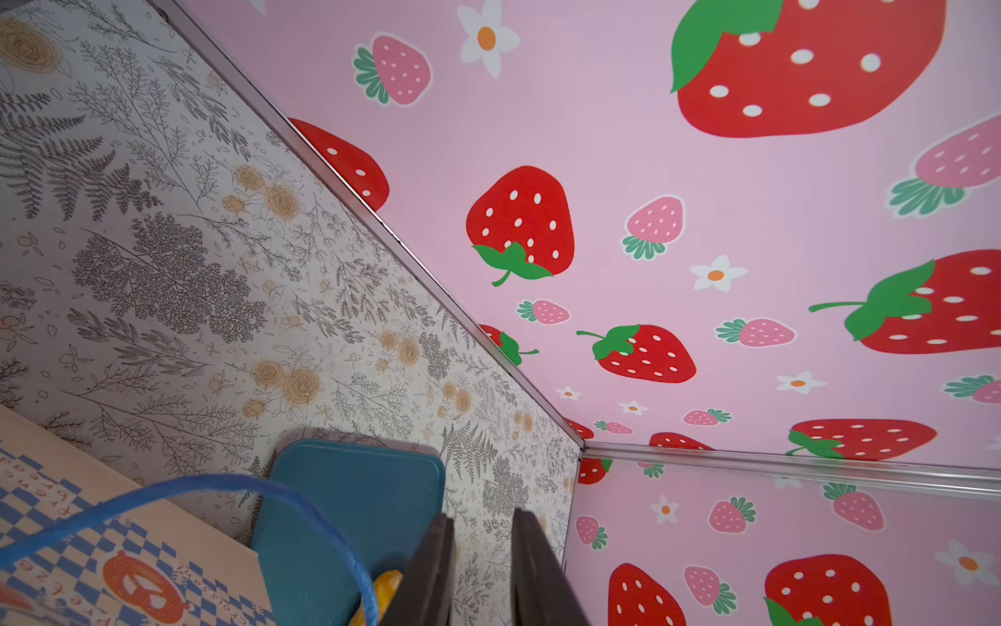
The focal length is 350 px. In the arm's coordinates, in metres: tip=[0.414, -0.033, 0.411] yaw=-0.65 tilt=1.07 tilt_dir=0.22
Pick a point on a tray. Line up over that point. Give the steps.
Tray: at (352, 497)
Going straight down, the gripper lands at: (182, 456)
Offset right in the image ≈ 0.176 m
Offset up in the image ≈ -0.057 m
Image right, in the arm's axes = (cos(yaw), sin(yaw)) = (cos(-0.65), sin(-0.65)) = (0.796, -0.605)
Image up, in the arm's axes = (-sin(yaw), cos(yaw)) = (0.605, 0.796)
Move = offset right × image right + offset up × image up = 0.176 × (0.796, -0.605) + (-0.057) × (0.605, 0.796) = (0.106, -0.152) m
Target = tip + move = (0.414, -0.033) + (0.106, -0.152) = (0.520, -0.185) m
Distance to move = √(0.106² + (-0.152)²) = 0.185 m
Lined up to begin with (within 0.02 m)? 0.185 ≥ 0.02, so no
